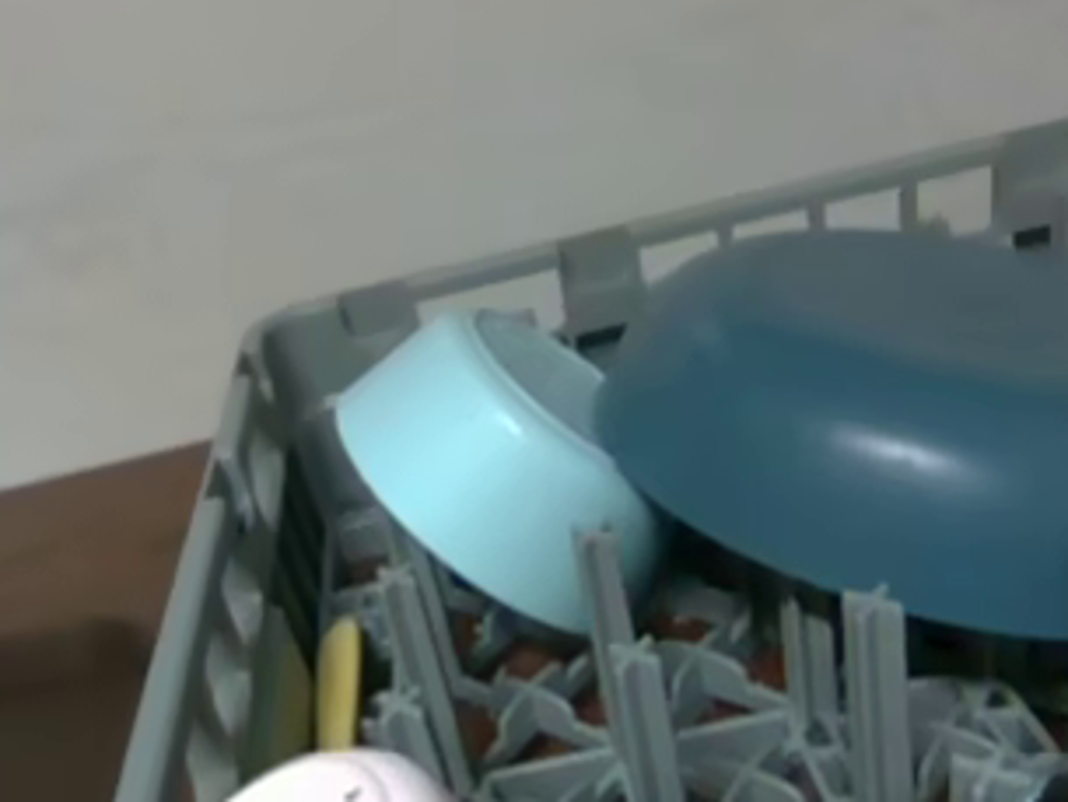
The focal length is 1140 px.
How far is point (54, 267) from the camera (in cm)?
58.4
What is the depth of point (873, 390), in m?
0.282
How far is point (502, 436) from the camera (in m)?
0.328
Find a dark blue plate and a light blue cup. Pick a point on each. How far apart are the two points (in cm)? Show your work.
Dark blue plate: pixel (901, 404), depth ≈ 27.7 cm
Light blue cup: pixel (467, 418), depth ≈ 33.2 cm
Gap across the image ≈ 10.5 cm
Depth gap = 33.2 − 27.7 = 5.5 cm
Total distance = √(gap across the image² + depth gap²) = √(10.5² + 5.5²) = 11.9 cm
